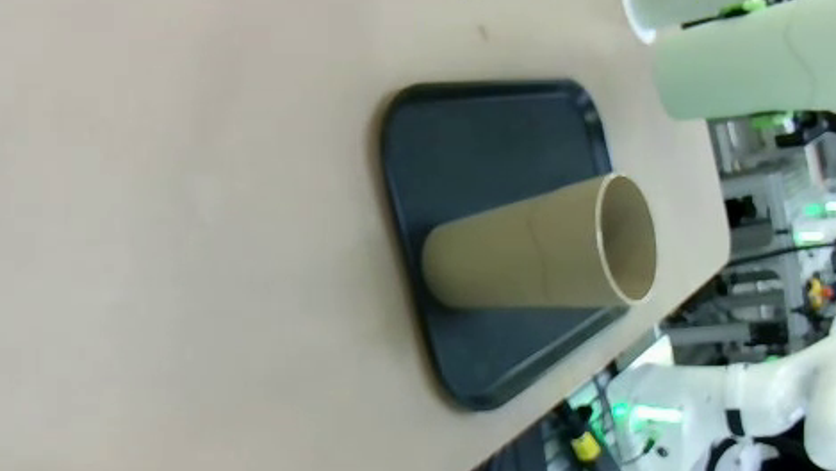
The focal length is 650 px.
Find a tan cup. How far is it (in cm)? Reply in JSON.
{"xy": [571, 247], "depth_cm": 38.6}
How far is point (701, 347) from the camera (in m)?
2.574
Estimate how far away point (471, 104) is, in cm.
55.3
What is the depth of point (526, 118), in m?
0.615
